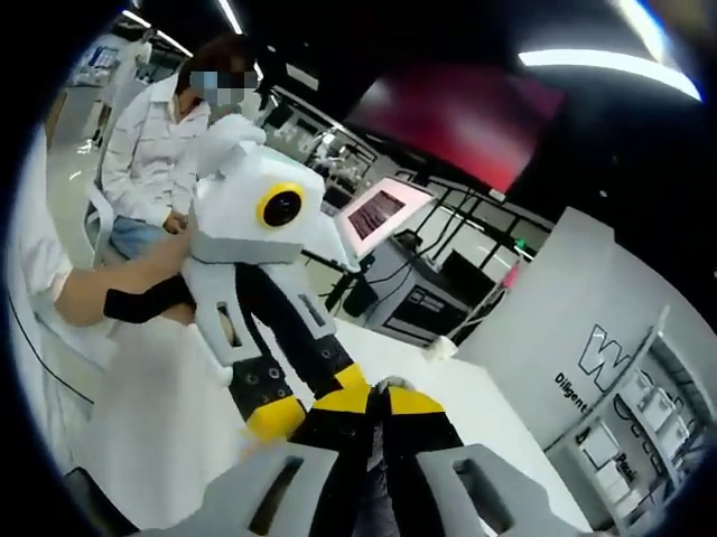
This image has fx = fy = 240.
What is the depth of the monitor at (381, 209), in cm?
63.4
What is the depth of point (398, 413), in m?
0.082
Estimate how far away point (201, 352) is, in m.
0.084
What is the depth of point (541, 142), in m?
0.319
